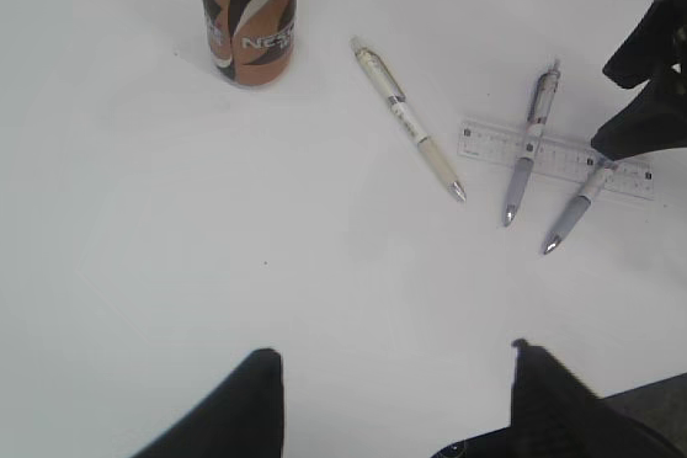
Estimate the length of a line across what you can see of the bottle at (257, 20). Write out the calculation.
Real span: about 5.3 cm
Endpoints: (206, 20), (293, 20)
Span in pixels = 293 - 206 = 87 px
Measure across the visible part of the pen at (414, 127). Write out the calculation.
Real span: about 15.1 cm
Endpoints: (354, 37), (463, 201)
Span in pixels = sqrt((463 - 354)^2 + (201 - 37)^2) = 197 px
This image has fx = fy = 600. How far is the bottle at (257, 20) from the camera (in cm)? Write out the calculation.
Distance from the camera = focal length * real span / span in pixels = 600 * 5.3 / 87 = 36.6 cm
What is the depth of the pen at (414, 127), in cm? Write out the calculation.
Distance from the camera = focal length * real span / span in pixels = 600 * 15.1 / 197 = 46.0 cm
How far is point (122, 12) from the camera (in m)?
0.43
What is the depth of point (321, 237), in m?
0.42
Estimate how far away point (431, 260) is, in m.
0.44
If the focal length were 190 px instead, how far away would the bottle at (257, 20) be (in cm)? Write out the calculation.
Distance from the camera = focal length * real span / span in pixels = 190 * 5.3 / 87 = 11.6 cm
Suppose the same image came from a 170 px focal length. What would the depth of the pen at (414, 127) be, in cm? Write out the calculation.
Distance from the camera = focal length * real span / span in pixels = 170 * 15.1 / 197 = 13.0 cm
